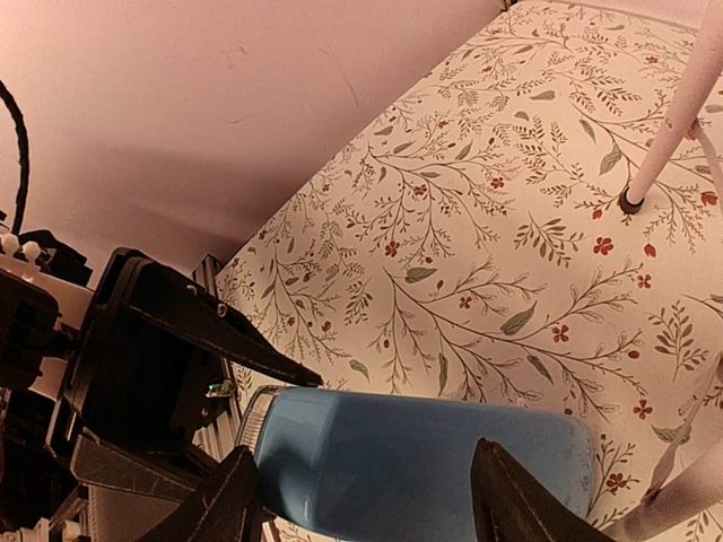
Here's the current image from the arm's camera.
(1) Depth reading at the point at [685, 213]?
A. 42.9 cm
B. 21.1 cm
C. 87.1 cm
Solution: B
(2) Depth reading at the point at [57, 202]?
A. 47.0 cm
B. 11.6 cm
C. 23.3 cm
Solution: A
(3) Depth reading at the point at [360, 357]?
A. 22.6 cm
B. 10.6 cm
C. 33.0 cm
D. 15.4 cm
Solution: C
(4) Depth reading at the point at [438, 356]?
A. 12.9 cm
B. 42.9 cm
C. 28.7 cm
D. 19.3 cm
Solution: C
